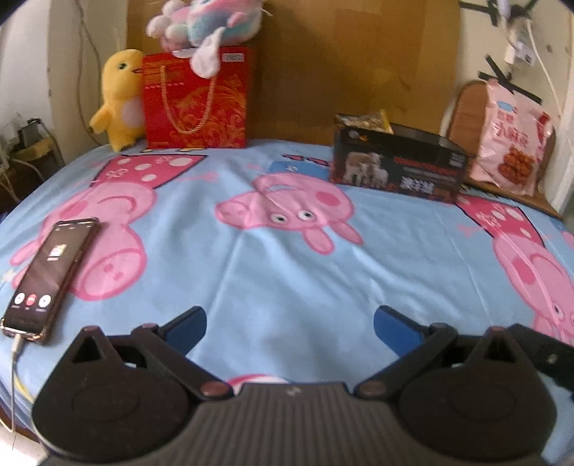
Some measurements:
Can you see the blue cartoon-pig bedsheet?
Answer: yes
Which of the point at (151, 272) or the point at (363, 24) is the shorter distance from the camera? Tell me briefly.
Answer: The point at (151, 272) is in front.
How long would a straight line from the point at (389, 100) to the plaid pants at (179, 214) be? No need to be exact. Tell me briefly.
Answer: The camera can't see the plaid pants from here.
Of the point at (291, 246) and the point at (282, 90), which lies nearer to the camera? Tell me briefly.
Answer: Going with the point at (291, 246).
